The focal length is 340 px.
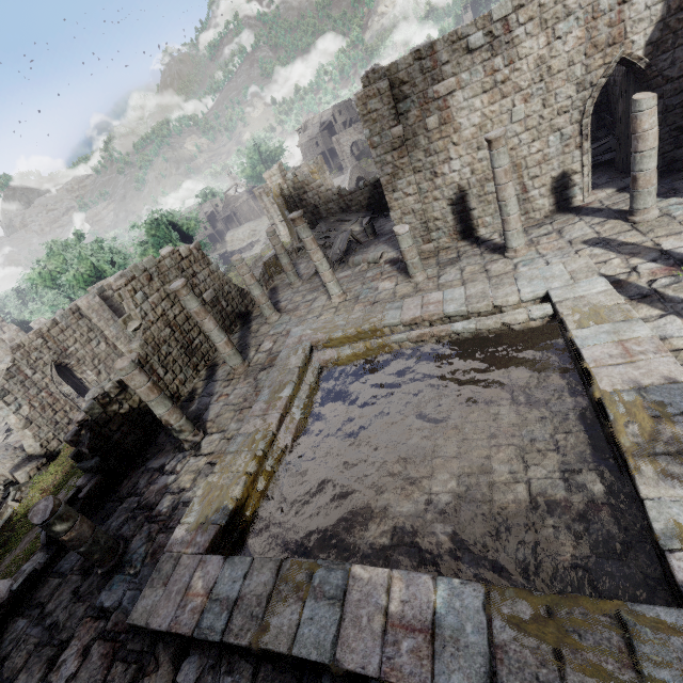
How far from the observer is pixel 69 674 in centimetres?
649

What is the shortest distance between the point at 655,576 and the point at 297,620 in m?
4.91

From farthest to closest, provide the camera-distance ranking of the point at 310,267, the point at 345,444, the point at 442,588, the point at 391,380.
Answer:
the point at 310,267 → the point at 391,380 → the point at 345,444 → the point at 442,588

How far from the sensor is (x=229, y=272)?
39.7 meters

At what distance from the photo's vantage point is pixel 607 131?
16.9 m

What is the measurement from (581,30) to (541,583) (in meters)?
14.5

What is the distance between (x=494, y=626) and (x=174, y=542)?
6.53 meters

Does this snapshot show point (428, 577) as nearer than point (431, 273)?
Yes

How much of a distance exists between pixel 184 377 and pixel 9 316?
63.5 meters

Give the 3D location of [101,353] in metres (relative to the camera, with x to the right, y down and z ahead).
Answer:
(-16.03, 0.82, 22.84)

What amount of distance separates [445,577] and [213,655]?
4.09 meters

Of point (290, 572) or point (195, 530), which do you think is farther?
point (195, 530)

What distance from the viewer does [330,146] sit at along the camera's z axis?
67.1 meters

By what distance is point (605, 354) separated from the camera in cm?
662

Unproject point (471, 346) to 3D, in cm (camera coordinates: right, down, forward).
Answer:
(357, 13, 940)

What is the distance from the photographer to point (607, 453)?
19.0ft

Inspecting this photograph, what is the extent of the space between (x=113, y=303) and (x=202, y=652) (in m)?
24.5

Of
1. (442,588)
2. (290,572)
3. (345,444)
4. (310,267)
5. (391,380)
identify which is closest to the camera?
(442,588)

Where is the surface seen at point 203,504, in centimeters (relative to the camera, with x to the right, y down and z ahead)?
(-325, 382, 802)

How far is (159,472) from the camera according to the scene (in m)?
10.4

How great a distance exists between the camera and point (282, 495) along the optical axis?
809cm

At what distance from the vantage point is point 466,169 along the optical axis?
13070 millimetres

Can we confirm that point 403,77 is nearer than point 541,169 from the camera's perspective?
Yes
